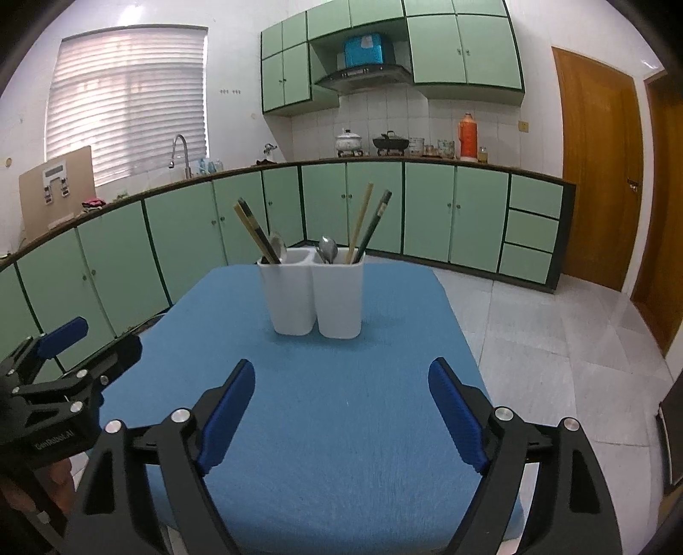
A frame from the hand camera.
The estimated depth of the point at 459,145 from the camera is 154.5 cm.
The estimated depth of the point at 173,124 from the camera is 143.9 cm.
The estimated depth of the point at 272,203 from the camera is 195.4 cm.
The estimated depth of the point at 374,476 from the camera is 20.1 cm.
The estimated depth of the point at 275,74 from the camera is 183.0 cm.
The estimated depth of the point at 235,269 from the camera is 66.5 cm.
